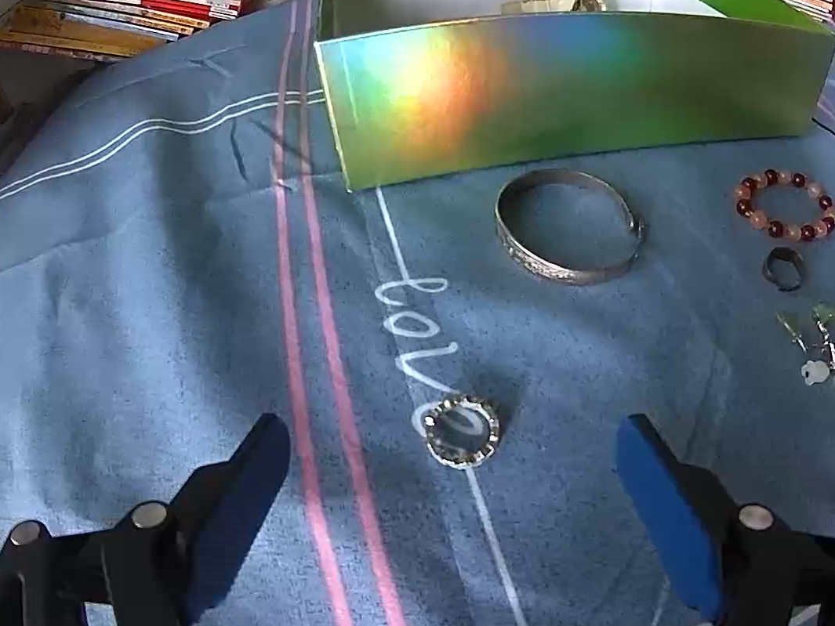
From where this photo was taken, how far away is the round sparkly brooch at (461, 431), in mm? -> Roughly 140 mm from the viewpoint.
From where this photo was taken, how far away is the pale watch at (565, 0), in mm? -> Roughly 283 mm from the viewpoint.
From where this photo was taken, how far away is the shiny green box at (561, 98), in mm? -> Roughly 190 mm from the viewpoint.
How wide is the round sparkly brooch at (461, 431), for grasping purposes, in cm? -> That'd be about 2 cm.
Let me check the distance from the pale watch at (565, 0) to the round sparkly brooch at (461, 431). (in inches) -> Roughly 11 in.
